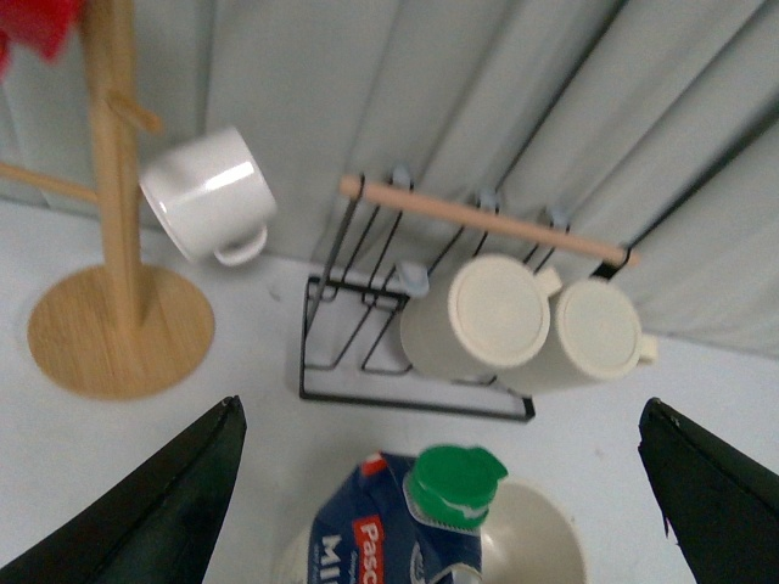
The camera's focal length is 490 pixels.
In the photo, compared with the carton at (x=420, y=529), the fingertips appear higher.
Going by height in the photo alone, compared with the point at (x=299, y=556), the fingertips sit higher.
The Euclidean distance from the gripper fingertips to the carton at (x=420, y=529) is 8 centimetres.
